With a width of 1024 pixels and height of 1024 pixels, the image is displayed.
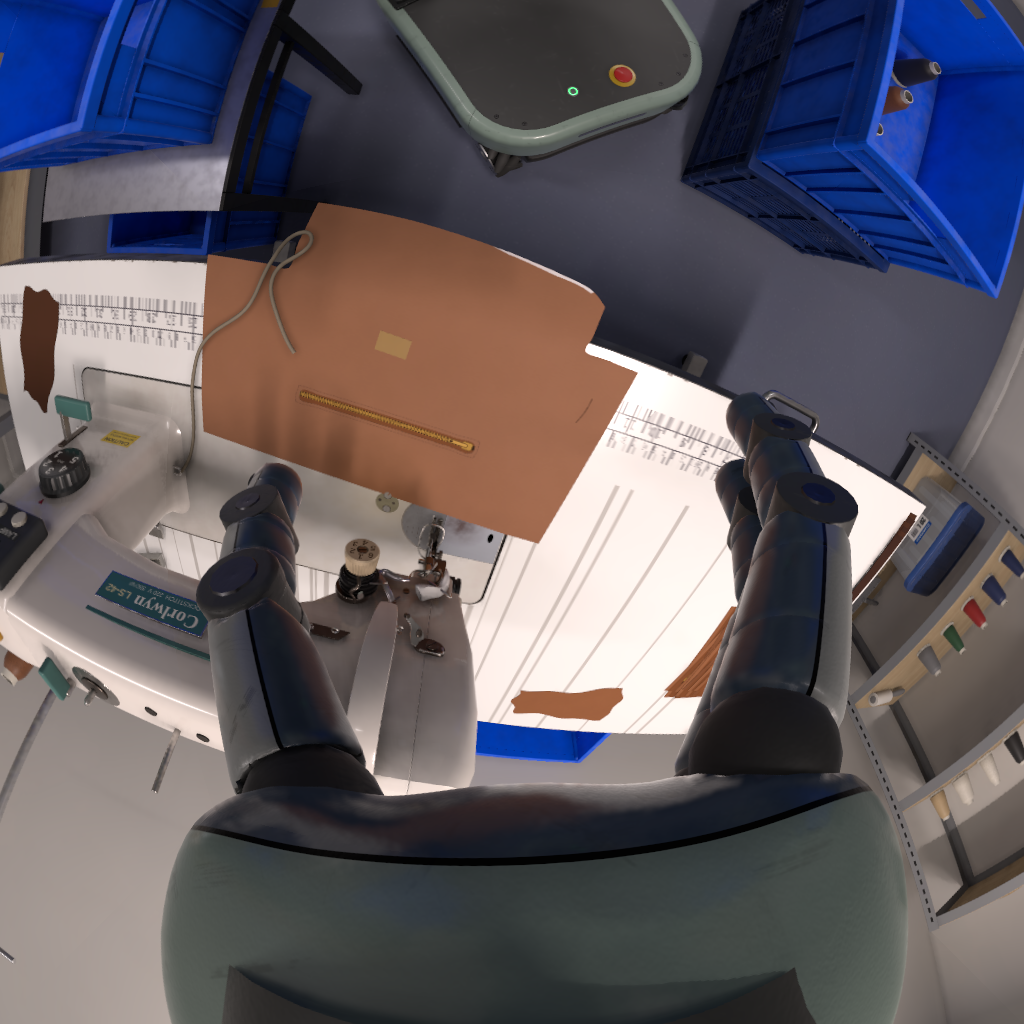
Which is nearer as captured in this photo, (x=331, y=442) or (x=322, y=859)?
(x=322, y=859)

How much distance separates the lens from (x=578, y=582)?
451 mm

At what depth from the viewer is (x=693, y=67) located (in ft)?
1.47

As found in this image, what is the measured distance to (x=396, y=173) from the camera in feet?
2.52

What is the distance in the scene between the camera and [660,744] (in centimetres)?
118.1

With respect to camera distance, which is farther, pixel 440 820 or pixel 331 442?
pixel 331 442

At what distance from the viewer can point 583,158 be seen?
2.494 ft

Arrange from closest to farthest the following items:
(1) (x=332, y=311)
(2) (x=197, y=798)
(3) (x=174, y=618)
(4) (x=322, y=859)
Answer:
1. (4) (x=322, y=859)
2. (3) (x=174, y=618)
3. (1) (x=332, y=311)
4. (2) (x=197, y=798)

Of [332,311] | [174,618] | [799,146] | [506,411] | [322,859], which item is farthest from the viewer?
[799,146]

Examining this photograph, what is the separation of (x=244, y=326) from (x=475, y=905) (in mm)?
381

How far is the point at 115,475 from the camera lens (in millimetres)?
263

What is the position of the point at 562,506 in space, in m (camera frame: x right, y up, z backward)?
(0.045, 0.005, -0.395)

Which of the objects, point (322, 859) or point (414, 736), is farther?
point (414, 736)

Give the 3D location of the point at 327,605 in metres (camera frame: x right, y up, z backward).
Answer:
(-0.120, -0.061, -0.265)

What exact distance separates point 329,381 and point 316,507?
126 mm

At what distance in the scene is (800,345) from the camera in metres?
1.01

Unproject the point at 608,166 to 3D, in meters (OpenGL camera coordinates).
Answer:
(0.219, 0.784, -0.770)

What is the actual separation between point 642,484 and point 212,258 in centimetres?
41.5

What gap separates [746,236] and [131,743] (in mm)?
1963

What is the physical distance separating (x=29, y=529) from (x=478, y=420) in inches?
14.18

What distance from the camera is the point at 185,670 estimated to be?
0.19 m

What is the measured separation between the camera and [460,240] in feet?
0.92

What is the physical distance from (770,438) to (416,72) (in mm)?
1133
